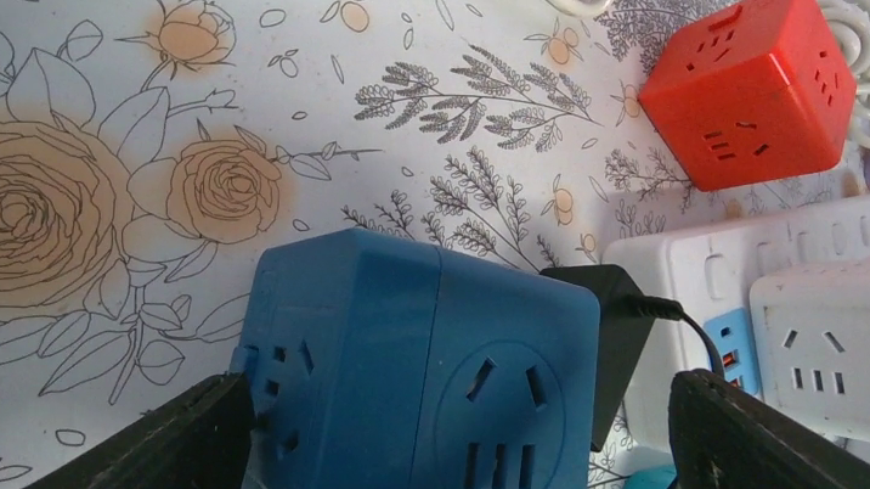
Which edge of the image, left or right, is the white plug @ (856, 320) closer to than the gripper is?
right

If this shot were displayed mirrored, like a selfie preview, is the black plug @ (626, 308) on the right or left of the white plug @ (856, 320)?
right

